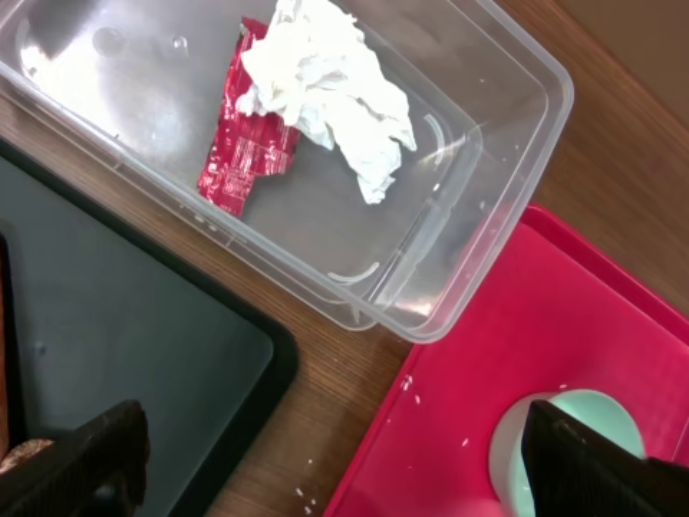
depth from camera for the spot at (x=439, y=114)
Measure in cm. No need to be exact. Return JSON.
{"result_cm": 36}
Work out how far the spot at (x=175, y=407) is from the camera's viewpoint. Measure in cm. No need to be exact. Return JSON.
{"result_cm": 30}
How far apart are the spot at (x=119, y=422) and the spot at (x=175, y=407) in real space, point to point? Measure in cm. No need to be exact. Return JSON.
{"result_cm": 24}
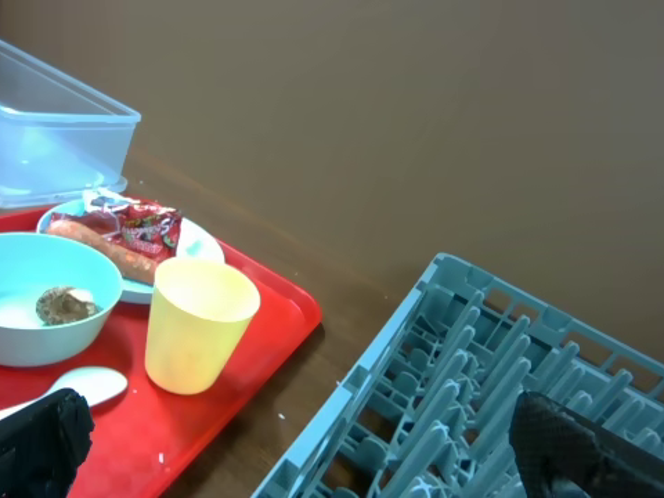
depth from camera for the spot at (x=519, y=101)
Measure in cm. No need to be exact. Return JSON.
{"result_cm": 54}
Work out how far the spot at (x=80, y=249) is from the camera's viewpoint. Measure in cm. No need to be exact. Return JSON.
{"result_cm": 35}
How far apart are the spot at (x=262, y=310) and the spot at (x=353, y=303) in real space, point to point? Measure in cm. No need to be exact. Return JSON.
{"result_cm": 14}
